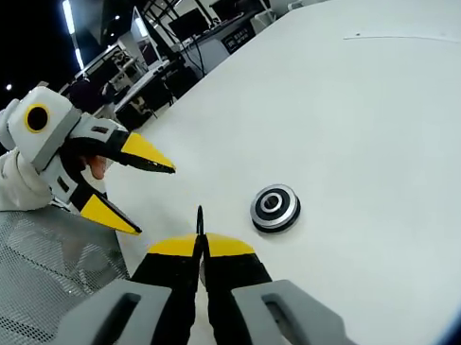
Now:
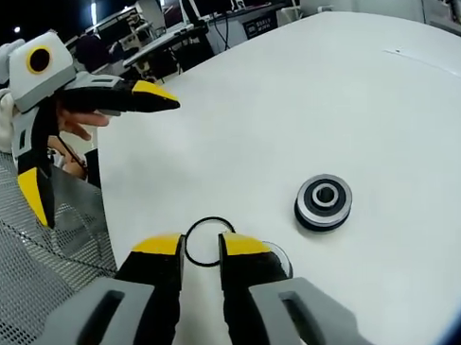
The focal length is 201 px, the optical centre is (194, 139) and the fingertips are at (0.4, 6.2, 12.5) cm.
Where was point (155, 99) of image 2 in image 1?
[142, 161]
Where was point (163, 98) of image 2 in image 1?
[147, 161]
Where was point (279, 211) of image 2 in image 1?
[243, 220]
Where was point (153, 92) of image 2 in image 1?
[139, 153]
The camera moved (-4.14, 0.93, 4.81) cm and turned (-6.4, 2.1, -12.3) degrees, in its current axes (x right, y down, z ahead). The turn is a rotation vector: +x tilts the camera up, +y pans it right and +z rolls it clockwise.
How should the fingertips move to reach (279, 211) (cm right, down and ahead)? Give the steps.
Same point in image 1: (243, 220)
Lens distortion: too large to triangulate
Depth ~ 14.0 cm
Right of the camera ~ 6.6 cm
Down from the camera ~ 5.6 cm
Offset = (right, down, depth) - fingertips = (6.6, 5.6, 14.0) - (0.4, 6.2, 12.5) = (6.2, -0.6, 1.5) cm
Between the fingers? no
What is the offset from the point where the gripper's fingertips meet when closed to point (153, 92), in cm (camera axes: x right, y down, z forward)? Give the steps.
Same point in image 1: (139, 153)
Lens distortion: too large to triangulate
Depth ~ 18.0 cm
Right of the camera ~ -3.8 cm
Down from the camera ~ -4.4 cm
Offset = (right, down, depth) - fingertips = (-3.8, -4.4, 18.0) - (0.4, 6.2, 12.5) = (-4.2, -10.6, 5.5) cm
Between the fingers? no
